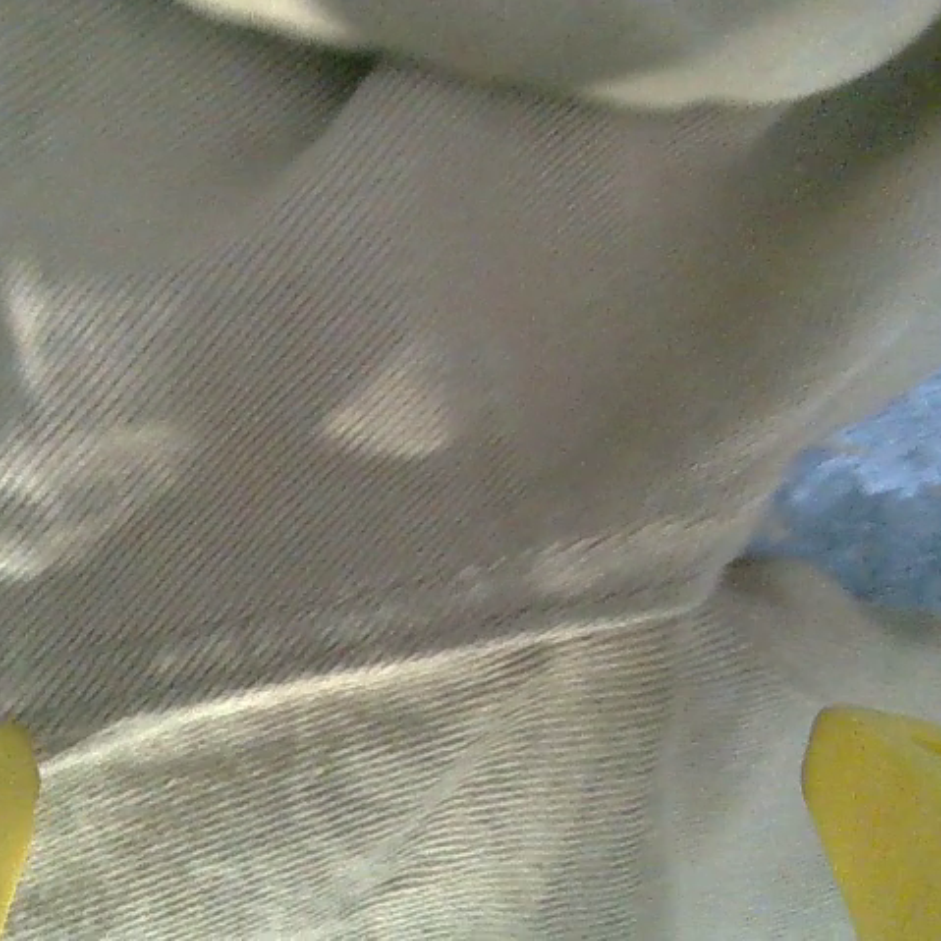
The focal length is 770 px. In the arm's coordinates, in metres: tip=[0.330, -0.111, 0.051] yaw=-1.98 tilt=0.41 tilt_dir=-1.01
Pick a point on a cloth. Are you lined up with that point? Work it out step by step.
Cloth: at (285, 419)
Going straight down, the gripper lands at: (372, 681)
Error right in the image ≈ -0.012 m
Error up in the image ≈ 0.040 m
Image right, in the arm's axes = (cos(yaw), sin(yaw)) = (cos(-1.98), sin(-1.98)) = (-0.398, -0.917)
Image up, in the arm's axes = (-sin(yaw), cos(yaw)) = (0.917, -0.398)
Move = error right × image right + error up × image up = -0.012 × (-0.398, -0.917) + 0.040 × (0.917, -0.398) = (0.041, -0.005) m
Target = tip + move = (0.330, -0.111) + (0.041, -0.005) = (0.371, -0.116) m
Distance to move = √(0.041² + (-0.005)²) = 0.041 m
Lined up (within 0.02 m)? 0.041 ≥ 0.02, so no
